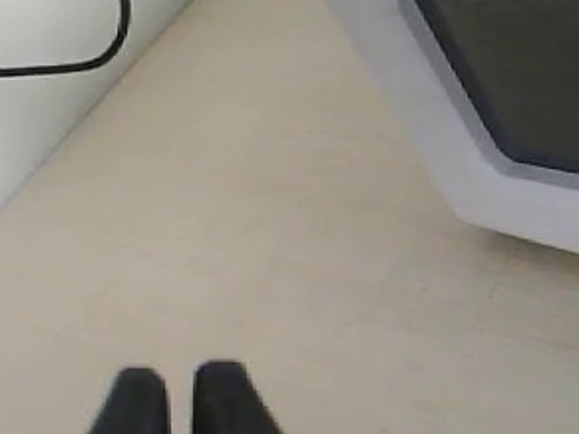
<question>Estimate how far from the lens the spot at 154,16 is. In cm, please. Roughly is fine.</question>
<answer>122 cm.</answer>
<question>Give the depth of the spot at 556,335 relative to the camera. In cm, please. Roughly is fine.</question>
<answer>57 cm.</answer>
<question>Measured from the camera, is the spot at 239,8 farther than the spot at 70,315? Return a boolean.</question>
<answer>True</answer>
